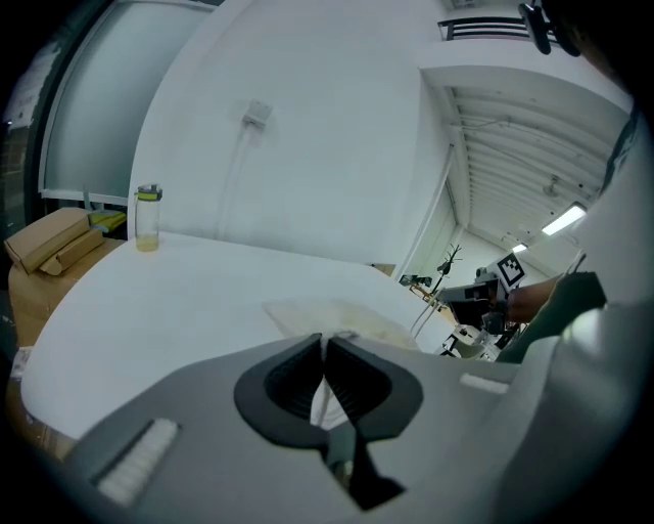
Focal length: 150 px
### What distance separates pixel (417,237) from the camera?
177.4 centimetres.

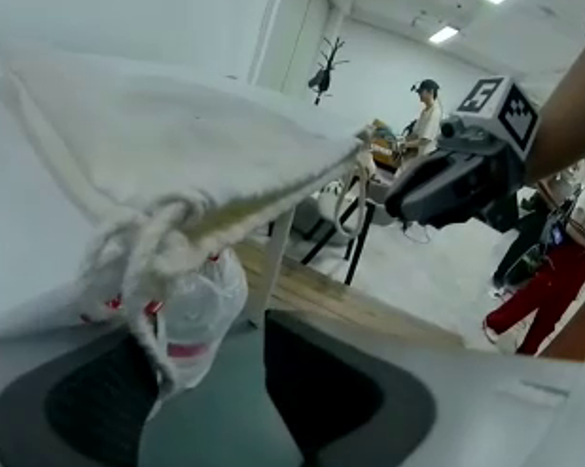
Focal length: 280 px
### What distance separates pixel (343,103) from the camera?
527.3 centimetres.

